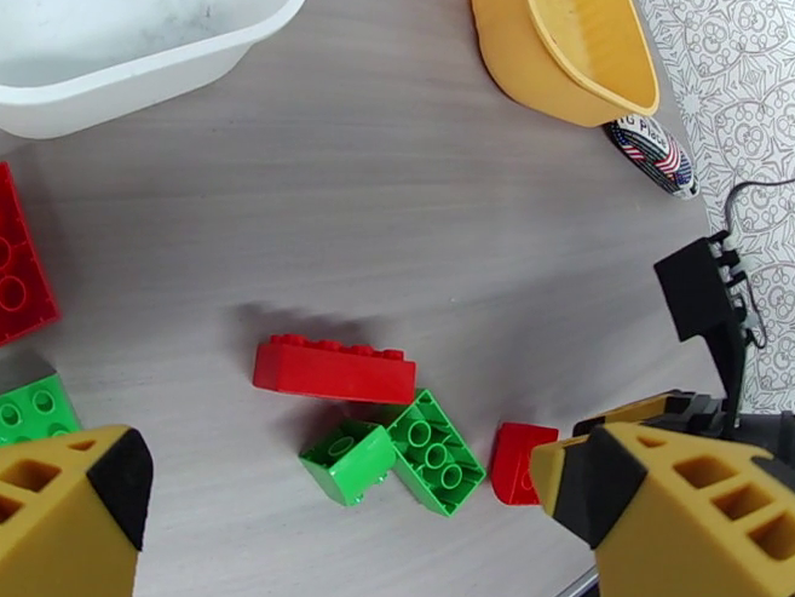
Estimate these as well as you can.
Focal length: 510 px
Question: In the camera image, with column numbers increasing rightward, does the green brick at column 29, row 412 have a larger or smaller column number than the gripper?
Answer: smaller

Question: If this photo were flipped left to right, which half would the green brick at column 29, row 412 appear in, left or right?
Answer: right

